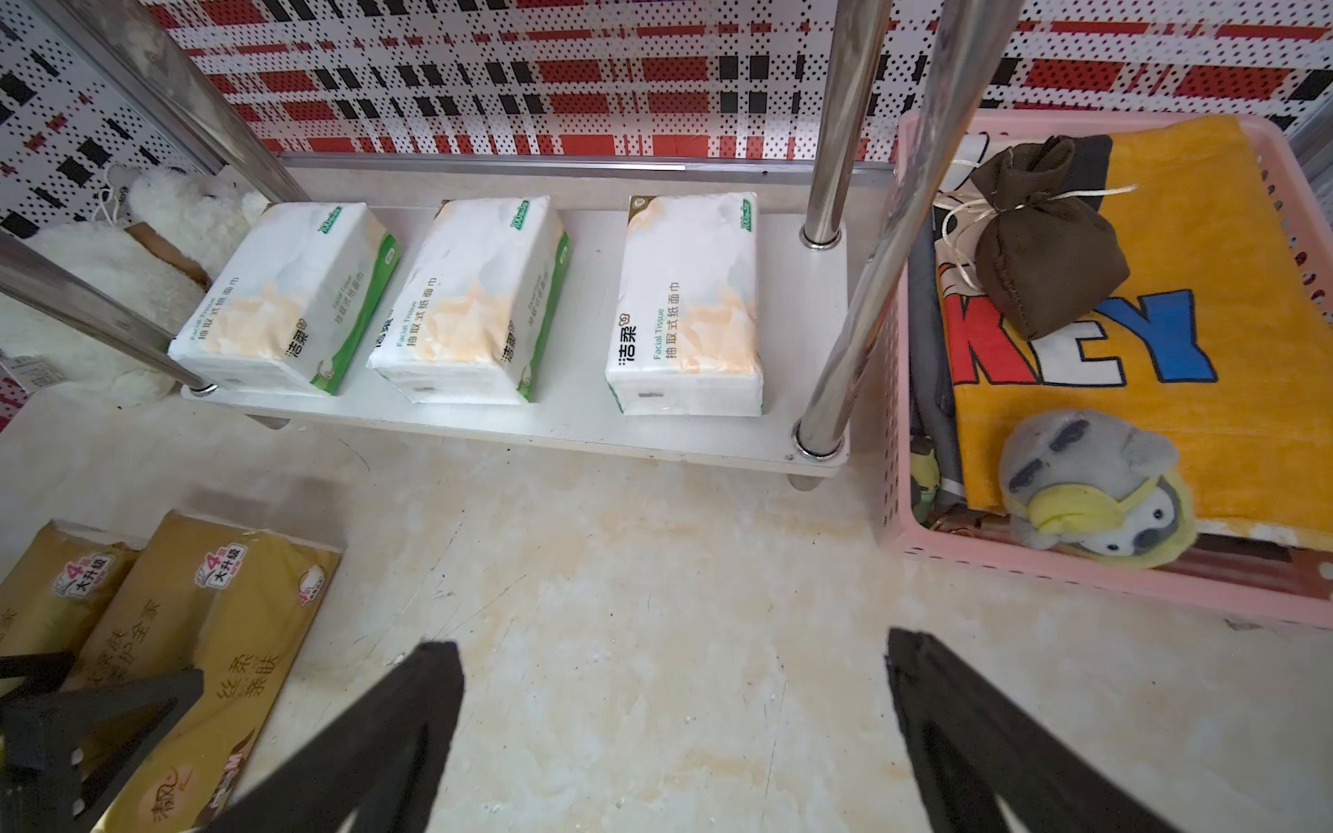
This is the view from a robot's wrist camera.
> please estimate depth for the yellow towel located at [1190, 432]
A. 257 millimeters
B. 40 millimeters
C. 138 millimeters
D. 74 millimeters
A
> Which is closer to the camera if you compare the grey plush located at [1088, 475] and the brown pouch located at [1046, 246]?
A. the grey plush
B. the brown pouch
A
